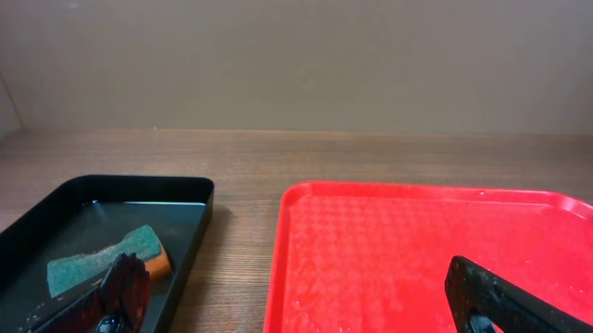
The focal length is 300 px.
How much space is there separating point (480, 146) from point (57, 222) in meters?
0.680

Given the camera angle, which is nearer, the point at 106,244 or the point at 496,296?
the point at 496,296

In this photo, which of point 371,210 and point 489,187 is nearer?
point 371,210

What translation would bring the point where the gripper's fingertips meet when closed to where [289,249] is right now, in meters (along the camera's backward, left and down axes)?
(-0.236, 0.007, 0.056)

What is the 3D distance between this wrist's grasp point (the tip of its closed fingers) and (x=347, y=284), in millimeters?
220

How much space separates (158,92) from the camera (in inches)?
22.97

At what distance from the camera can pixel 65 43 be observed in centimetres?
53.6

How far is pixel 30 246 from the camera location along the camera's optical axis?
312 mm

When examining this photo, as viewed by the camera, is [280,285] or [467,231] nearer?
[280,285]

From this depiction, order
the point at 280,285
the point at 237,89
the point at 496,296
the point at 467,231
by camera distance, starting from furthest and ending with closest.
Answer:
1. the point at 237,89
2. the point at 467,231
3. the point at 280,285
4. the point at 496,296

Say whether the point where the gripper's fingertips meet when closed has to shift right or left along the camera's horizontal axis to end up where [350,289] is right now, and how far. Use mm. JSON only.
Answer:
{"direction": "right", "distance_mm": 53}

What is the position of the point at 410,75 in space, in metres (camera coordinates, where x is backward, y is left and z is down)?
(-0.567, -0.216, -0.175)

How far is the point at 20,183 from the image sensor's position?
1.428 ft

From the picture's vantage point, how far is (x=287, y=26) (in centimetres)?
52.2

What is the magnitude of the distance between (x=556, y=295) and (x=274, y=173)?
360 millimetres

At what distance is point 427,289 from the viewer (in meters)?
0.289

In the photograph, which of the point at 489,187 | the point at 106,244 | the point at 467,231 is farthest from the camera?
the point at 489,187

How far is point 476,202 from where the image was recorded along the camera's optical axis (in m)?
0.414

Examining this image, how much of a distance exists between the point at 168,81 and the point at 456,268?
0.596 m

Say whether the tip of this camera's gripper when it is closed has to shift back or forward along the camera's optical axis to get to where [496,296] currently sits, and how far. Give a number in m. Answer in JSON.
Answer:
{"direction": "back", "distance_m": 0.022}

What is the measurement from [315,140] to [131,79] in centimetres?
37.1

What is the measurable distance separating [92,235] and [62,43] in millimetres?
405

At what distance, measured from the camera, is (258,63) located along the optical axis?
555mm

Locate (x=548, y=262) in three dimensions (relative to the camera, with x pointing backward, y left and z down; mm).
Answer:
(-323, -274, 103)

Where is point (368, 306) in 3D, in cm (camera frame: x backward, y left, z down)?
(-27.3, -6.5, 12.7)

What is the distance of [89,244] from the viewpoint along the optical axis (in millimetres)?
329

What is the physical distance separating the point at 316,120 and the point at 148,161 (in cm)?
32.1
